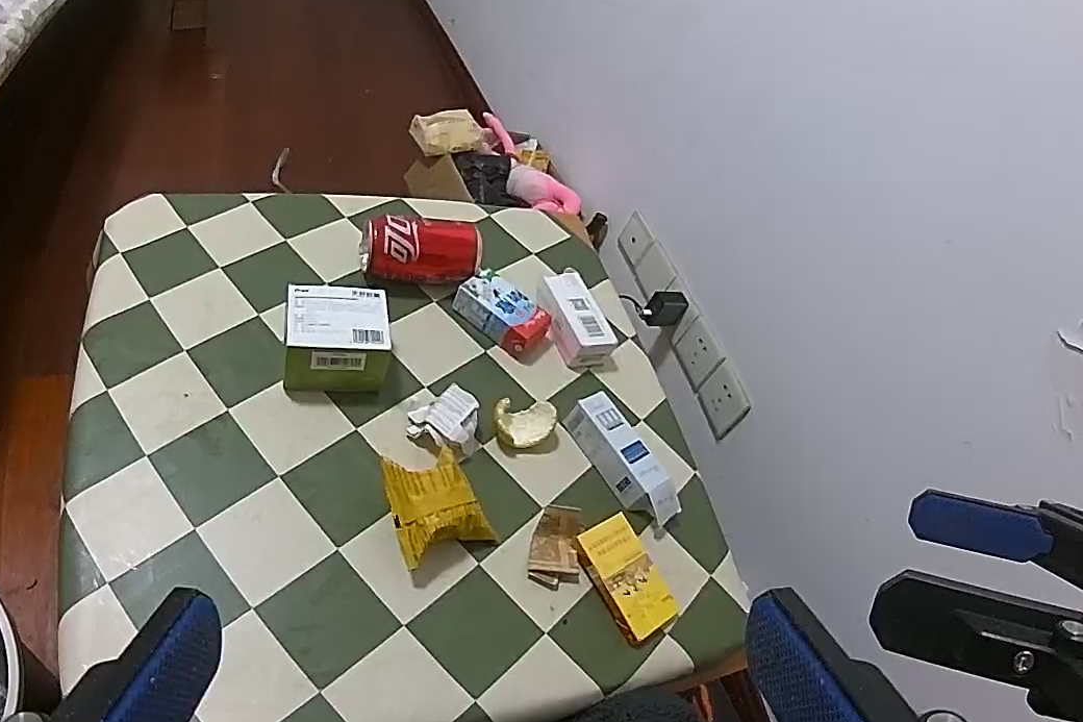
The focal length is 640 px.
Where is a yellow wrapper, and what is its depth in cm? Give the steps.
Location: (436, 517)
Opposite edges: (392, 516), (471, 486)
Size in pixels = √((471 − 392)² + (516 − 486)²) = 85 px
Physical size ≈ 6.1 cm
Depth = focal length × physical size ÷ size in pixels = 640 × 6.1 ÷ 85 = 45.9 cm
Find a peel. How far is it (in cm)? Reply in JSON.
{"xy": [525, 425], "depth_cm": 55.8}
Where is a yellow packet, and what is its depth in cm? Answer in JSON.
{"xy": [627, 579], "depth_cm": 49.1}
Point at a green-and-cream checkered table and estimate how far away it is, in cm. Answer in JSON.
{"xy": [226, 418], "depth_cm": 49.0}
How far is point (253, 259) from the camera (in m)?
0.595
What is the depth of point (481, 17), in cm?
165.6
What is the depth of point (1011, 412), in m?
0.517
